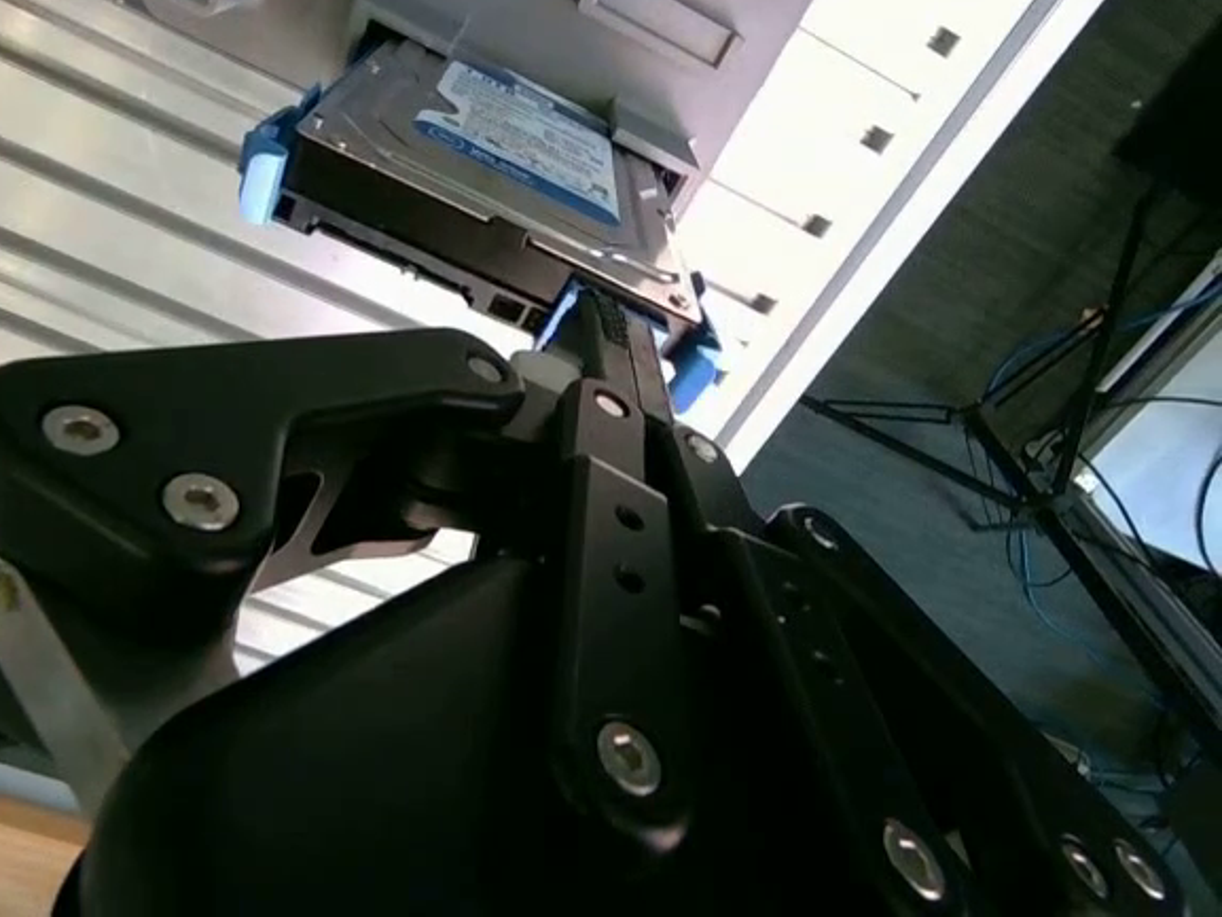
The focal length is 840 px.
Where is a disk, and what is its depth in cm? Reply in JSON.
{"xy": [505, 155], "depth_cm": 22.0}
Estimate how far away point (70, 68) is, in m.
0.319
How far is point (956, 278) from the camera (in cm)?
120.7
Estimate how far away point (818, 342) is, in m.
0.372
